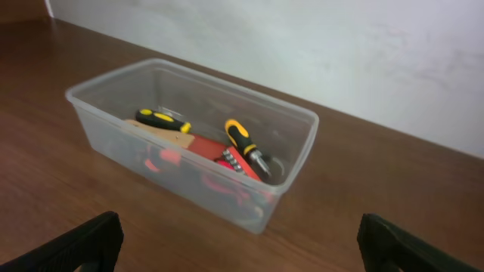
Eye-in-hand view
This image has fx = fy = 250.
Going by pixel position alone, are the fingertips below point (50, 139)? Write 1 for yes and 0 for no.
1
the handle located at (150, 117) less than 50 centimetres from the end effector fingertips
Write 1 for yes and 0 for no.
1
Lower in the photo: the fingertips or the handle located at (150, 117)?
the fingertips
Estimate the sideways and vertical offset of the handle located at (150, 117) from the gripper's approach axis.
16.0 centimetres to the left and 8.0 centimetres down
